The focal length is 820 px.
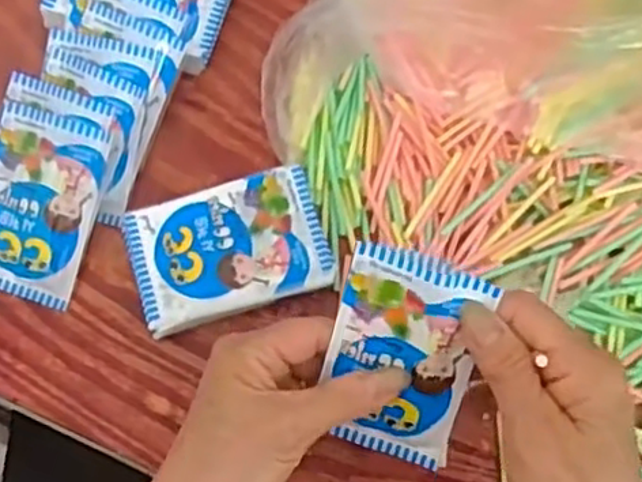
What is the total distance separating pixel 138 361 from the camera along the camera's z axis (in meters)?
0.450

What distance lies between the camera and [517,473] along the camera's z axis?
324 millimetres

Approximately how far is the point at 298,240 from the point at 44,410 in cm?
16.8

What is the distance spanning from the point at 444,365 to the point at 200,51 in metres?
0.250

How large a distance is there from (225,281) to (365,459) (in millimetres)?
122

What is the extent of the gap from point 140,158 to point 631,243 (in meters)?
0.286

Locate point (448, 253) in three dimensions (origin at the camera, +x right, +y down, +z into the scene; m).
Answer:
(0.073, 0.008, 0.482)

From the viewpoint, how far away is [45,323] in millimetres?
452

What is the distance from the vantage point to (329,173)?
1.592 feet

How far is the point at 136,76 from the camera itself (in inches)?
18.50

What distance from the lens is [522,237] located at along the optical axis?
1.583 feet

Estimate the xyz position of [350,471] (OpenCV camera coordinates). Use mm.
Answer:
(15, 124, 435)

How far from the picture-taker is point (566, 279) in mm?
480

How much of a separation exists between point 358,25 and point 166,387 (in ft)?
0.731

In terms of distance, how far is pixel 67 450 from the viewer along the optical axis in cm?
60.4

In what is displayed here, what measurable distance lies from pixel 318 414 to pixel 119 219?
0.187 meters

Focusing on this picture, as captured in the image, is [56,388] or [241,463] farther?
[56,388]

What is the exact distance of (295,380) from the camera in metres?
0.390

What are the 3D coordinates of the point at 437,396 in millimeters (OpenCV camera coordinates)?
(52, 71, 373)
